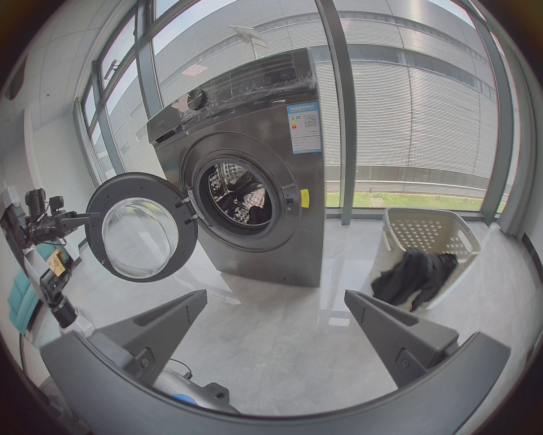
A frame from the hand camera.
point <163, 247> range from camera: 18.2 inches.
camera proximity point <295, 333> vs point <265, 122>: Point <265, 122>.
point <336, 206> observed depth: 42.9 inches.
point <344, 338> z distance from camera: 17.0 inches.
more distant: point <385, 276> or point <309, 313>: Point <309, 313>.
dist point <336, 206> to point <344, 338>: 34.8 inches.
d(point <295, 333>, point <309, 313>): 4.1 inches.
